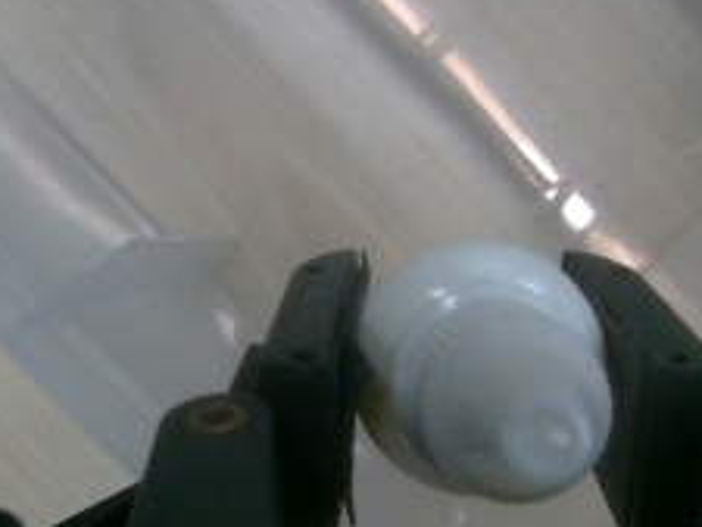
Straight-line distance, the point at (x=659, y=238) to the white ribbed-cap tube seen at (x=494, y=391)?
roughly 0.157 metres
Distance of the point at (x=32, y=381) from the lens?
I'd estimate 0.214 metres.
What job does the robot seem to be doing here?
Picking up or moving a white capped bottle
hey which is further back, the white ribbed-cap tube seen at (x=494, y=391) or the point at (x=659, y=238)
I'd go with the point at (x=659, y=238).
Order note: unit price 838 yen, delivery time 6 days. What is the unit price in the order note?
The unit price is 838 yen.
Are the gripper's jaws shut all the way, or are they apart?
Apart, around an object
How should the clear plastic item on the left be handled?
Gently, as thin plastic may bend or crack
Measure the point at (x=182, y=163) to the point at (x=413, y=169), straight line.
Estimated: 0.070 metres.
